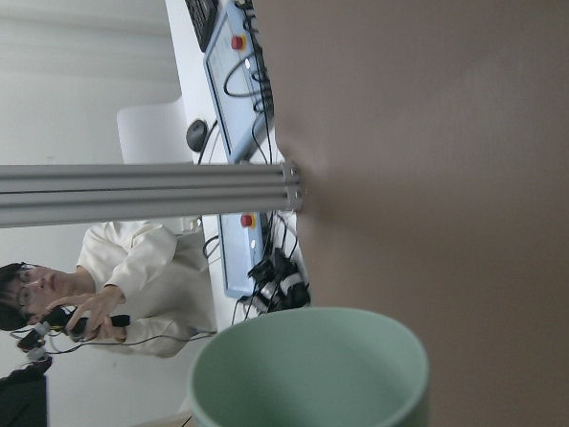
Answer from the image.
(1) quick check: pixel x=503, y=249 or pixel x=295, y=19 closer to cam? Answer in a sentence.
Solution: Pixel x=503, y=249 is nearer the lens.
